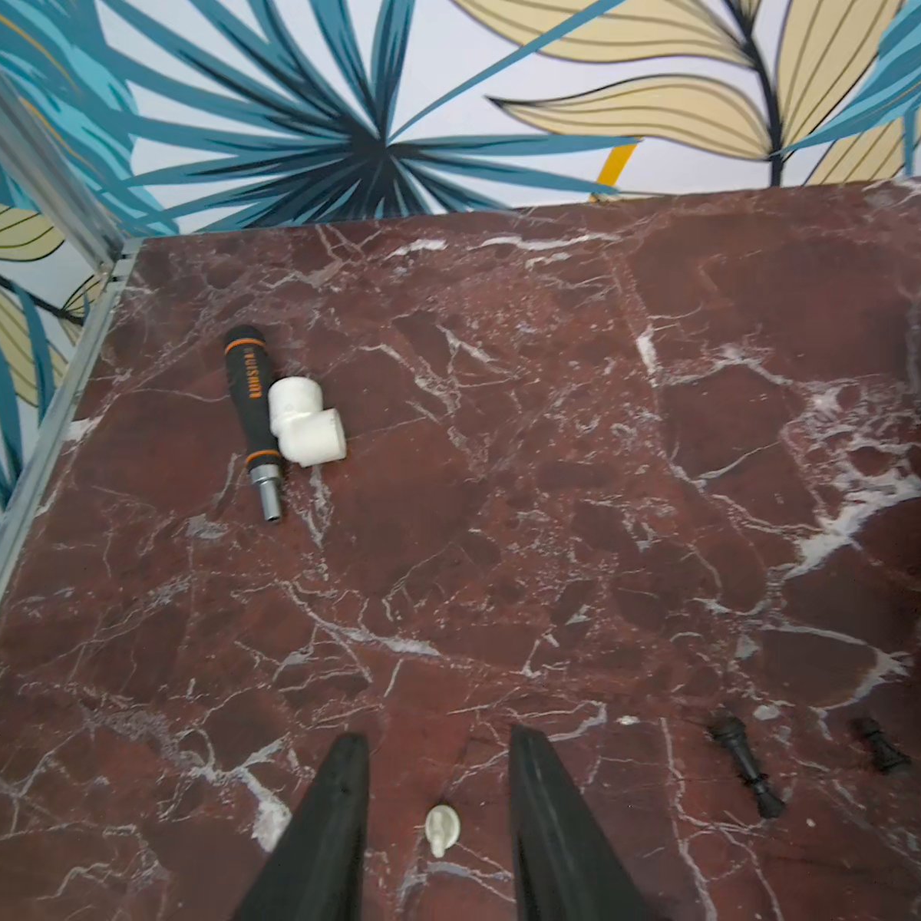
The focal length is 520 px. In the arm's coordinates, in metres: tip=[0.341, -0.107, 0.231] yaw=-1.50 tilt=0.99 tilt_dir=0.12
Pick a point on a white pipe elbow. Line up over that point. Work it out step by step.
White pipe elbow: at (306, 424)
Where the gripper would land: (461, 763)
Offset right in the image ≈ -0.102 m
Offset up in the image ≈ 0.192 m
Image right, in the arm's axes = (cos(yaw), sin(yaw)) = (cos(-1.50), sin(-1.50)) = (0.071, -0.997)
Image up, in the arm's axes = (-sin(yaw), cos(yaw)) = (0.997, 0.071)
Move = offset right * image right + offset up * image up = -0.102 * (0.071, -0.997) + 0.192 * (0.997, 0.071) = (0.184, 0.115) m
New position = tip + move = (0.341, -0.107) + (0.184, 0.115) = (0.525, 0.008) m
Length of the move = sqrt(0.184^2 + 0.115^2) = 0.217 m
Lined up before moving (within 0.02 m)? 0.217 >= 0.02, so no
